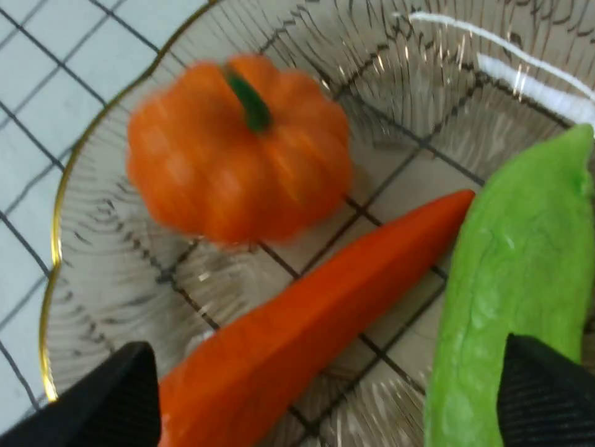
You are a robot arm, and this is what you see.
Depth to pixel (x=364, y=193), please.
9.7 in

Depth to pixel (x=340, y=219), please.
9.6 in

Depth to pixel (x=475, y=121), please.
9.5 in

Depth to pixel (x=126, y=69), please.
12.7 in

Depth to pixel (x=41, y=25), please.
14.2 in

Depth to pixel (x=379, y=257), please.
8.1 in

